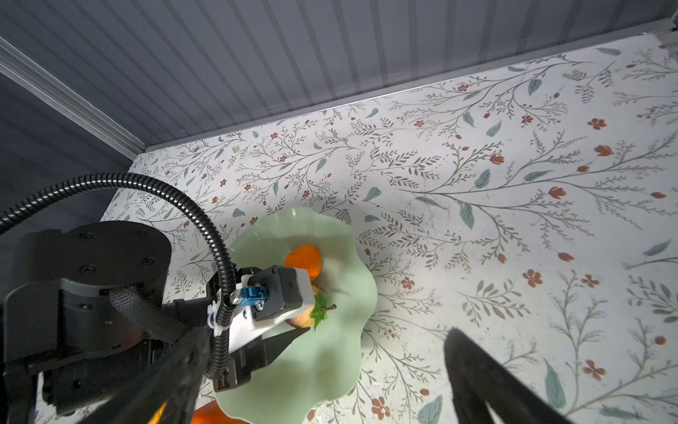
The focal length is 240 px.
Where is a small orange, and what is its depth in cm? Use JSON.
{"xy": [304, 258], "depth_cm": 31.6}
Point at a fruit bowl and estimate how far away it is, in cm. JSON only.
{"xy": [314, 373], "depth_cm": 26.6}
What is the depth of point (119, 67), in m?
0.530
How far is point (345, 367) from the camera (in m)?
0.238
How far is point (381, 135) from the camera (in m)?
0.415
